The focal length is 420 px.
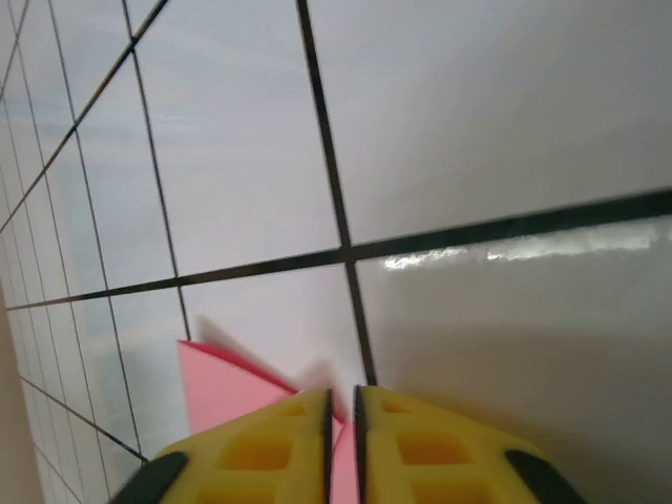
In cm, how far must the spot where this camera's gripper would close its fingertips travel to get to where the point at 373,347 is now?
1.6

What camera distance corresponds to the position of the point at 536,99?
0.220ft

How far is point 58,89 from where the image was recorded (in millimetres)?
255

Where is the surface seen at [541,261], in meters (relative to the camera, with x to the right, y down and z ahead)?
(0.035, 0.001, 0.070)

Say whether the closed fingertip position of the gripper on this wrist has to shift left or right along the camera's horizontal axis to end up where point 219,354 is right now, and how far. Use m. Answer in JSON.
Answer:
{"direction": "left", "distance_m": 0.045}

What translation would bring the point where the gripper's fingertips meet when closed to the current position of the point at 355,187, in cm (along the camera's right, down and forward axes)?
(0.3, -5.0, 0.4)

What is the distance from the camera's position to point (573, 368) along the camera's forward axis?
0.226ft

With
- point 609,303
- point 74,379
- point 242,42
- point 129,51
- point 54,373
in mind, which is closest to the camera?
point 609,303

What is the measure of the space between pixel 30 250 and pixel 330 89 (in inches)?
16.58

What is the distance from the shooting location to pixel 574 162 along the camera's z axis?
6.4 centimetres

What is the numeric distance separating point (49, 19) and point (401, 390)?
0.961ft

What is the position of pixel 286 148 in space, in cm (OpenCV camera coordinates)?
(-1.3, -2.9, 11.2)

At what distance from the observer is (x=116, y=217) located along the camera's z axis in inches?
8.44

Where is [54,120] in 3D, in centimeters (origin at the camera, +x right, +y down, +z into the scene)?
(-18.6, -9.0, 27.1)

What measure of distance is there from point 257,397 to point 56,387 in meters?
0.384

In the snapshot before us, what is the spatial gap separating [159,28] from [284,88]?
7.9 centimetres

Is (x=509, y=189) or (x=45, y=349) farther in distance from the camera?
(x=45, y=349)

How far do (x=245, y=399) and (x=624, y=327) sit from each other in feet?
0.381

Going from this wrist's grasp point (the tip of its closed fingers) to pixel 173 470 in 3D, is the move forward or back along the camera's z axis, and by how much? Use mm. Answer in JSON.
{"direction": "back", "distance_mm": 33}

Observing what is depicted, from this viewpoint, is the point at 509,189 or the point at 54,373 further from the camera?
the point at 54,373

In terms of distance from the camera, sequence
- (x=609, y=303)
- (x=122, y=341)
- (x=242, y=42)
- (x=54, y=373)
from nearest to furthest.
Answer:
(x=609, y=303)
(x=242, y=42)
(x=122, y=341)
(x=54, y=373)

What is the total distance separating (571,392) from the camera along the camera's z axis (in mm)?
70

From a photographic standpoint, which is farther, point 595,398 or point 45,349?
point 45,349

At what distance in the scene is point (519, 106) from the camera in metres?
0.069

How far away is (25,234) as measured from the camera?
408 mm

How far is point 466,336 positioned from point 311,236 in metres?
0.048

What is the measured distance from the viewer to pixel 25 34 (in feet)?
0.948
